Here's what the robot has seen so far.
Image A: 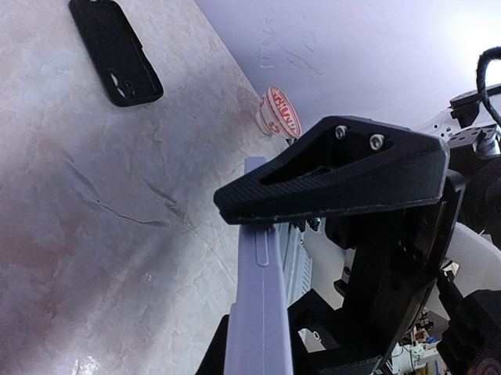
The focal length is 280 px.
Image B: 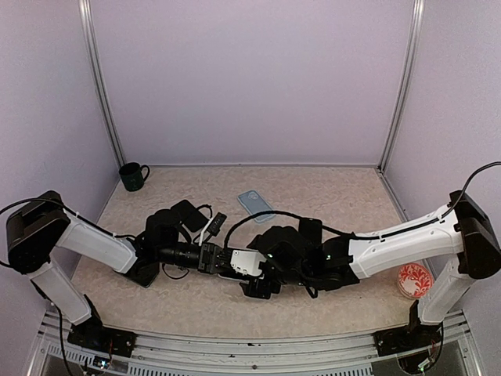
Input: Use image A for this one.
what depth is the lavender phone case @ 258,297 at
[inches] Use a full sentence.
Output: Relative to the camera, the lavender phone case @ 258,297 sits at a depth of 2.4in.
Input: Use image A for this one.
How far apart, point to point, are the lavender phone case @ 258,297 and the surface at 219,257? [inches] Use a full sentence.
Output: In the real scene, the lavender phone case @ 258,297 and the surface at 219,257 are separated by 9.1in, point to point.
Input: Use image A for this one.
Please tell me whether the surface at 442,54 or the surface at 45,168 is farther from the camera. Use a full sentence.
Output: Between the surface at 45,168 and the surface at 442,54, the one that lies farther from the camera is the surface at 442,54.
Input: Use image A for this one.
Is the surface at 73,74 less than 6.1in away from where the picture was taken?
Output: no
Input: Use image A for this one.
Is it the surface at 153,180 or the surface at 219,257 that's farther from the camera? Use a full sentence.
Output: Comparing how far the surface at 153,180 and the surface at 219,257 are from the camera, the farther is the surface at 219,257.
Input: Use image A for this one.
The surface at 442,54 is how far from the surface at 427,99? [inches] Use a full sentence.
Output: The surface at 427,99 and the surface at 442,54 sit about 5.1in from each other.
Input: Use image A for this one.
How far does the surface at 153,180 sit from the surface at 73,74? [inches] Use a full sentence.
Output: Measured point to point, the surface at 73,74 and the surface at 153,180 are 4.9in apart.
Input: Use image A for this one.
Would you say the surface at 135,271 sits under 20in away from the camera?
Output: yes
